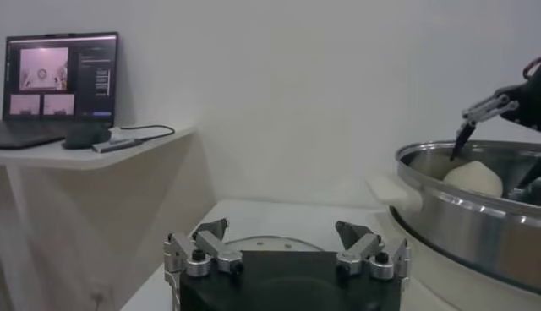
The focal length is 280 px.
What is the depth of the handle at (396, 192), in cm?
32.3
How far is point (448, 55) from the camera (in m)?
0.605
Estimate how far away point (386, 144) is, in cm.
66.8
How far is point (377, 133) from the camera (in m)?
0.666
